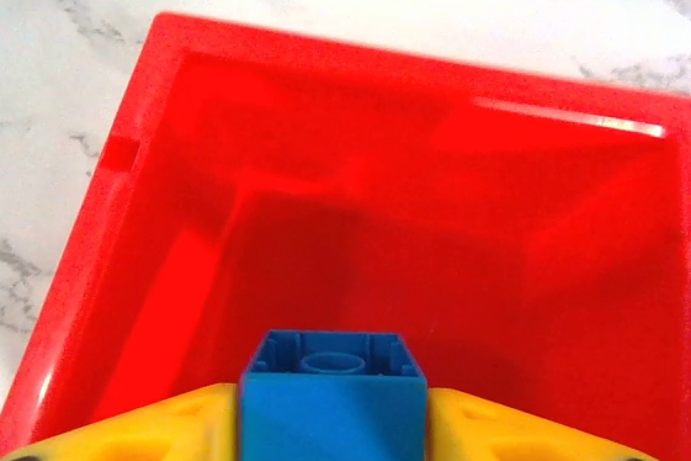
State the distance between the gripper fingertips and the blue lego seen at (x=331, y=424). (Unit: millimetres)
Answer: 12 mm.
